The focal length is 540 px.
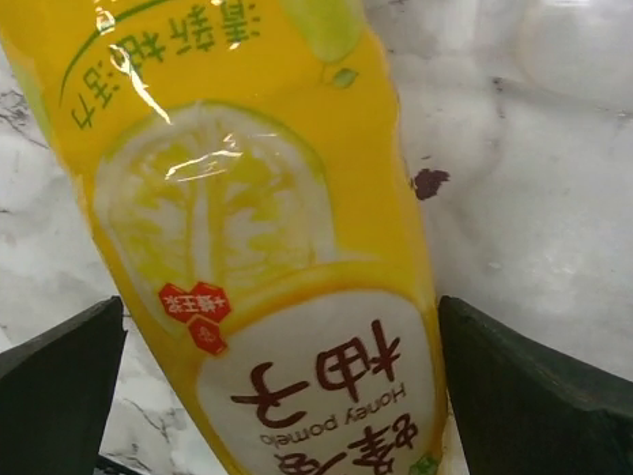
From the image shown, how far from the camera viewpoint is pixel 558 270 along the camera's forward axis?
143 millimetres

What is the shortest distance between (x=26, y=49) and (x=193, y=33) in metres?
0.031

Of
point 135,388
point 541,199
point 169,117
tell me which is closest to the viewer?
point 169,117

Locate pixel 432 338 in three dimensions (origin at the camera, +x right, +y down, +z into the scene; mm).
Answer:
(24, 21, 111)

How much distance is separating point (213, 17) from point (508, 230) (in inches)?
3.79

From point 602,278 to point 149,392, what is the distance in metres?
0.144

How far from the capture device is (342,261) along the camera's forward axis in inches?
3.61

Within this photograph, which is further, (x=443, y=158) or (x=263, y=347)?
(x=443, y=158)

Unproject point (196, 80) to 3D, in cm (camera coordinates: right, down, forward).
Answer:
(-1.8, -2.4, 8.0)

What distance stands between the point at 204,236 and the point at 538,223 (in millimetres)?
93

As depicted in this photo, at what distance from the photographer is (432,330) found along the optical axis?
11.1cm

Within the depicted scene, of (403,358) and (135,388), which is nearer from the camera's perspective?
(403,358)

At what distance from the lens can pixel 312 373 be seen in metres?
0.097

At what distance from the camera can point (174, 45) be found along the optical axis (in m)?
0.080

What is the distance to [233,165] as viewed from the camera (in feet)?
0.272

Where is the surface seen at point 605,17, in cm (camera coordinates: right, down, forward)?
(6.4, -4.9, 12.1)

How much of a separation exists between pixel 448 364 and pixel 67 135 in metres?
0.103

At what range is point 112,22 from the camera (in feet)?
0.262

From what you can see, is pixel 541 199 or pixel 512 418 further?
pixel 541 199

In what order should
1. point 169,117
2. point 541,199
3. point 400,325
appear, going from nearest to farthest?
1. point 169,117
2. point 400,325
3. point 541,199

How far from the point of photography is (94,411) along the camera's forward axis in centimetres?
12.7

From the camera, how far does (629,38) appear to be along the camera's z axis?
121 millimetres

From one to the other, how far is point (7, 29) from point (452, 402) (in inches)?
4.97
